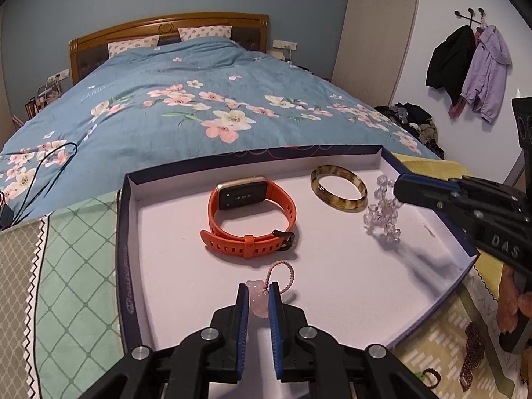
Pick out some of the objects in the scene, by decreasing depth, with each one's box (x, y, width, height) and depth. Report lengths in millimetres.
brown bangle: [311, 165, 57, 47], 200 mm
orange smartwatch: [200, 176, 96, 83], 175 mm

